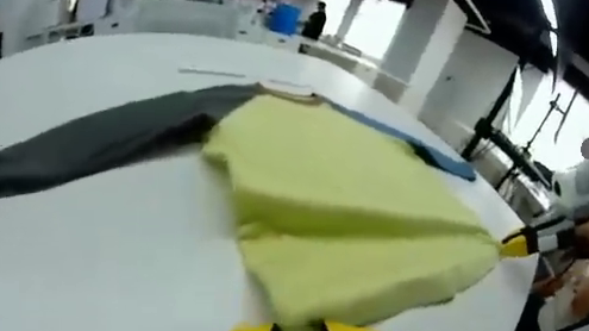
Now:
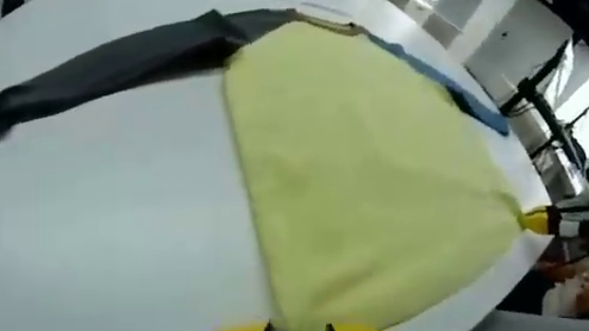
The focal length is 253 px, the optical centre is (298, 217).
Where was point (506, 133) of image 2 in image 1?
[473, 179]
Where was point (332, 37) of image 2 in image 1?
[298, 108]
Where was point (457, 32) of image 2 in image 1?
[404, 87]
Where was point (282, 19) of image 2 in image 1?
[249, 94]
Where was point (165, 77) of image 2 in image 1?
[145, 155]
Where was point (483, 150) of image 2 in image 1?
[454, 197]
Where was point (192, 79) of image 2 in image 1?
[172, 158]
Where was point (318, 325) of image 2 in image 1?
out of view
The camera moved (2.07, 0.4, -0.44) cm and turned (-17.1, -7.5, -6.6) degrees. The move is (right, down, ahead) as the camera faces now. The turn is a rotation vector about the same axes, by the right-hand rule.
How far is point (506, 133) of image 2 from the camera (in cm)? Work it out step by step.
Same point in image 1: (473, 179)
Lens distortion: too large to triangulate
Estimated depth ≈ 40.8 cm
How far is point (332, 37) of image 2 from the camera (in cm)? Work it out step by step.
Same point in image 1: (298, 108)
Lens distortion: too large to triangulate
Estimated depth ≈ 30.2 cm
